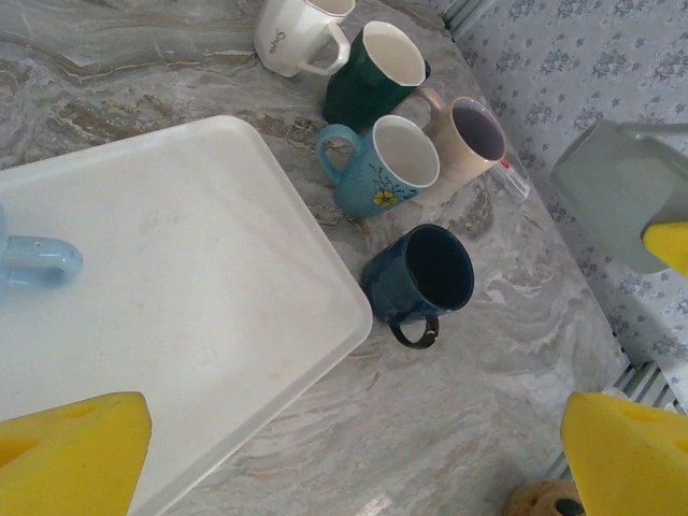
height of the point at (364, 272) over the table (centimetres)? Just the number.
0.0
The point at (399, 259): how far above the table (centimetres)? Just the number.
7.7
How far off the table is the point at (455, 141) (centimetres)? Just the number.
11.0
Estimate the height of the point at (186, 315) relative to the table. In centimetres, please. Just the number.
0.0
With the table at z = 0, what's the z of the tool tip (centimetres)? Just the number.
27.9
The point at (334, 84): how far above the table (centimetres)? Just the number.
4.7
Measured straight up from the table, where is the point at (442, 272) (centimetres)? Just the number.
5.3
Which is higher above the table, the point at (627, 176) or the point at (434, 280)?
point at (627, 176)
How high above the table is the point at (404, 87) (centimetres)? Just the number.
11.0
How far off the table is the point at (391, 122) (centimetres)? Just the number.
9.8
